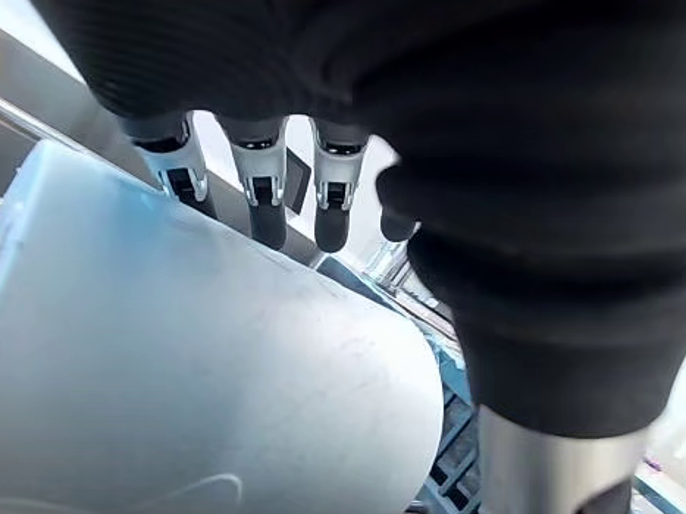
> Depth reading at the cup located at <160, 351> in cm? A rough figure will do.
9 cm
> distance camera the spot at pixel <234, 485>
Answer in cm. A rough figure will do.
10 cm
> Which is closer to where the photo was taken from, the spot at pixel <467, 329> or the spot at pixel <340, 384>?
The spot at pixel <467, 329>
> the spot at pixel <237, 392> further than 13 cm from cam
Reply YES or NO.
NO
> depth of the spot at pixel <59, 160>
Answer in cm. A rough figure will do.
8 cm
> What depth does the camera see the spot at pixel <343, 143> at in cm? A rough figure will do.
15 cm
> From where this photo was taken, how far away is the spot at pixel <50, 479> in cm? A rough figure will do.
8 cm
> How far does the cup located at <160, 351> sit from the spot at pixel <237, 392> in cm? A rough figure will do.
2 cm
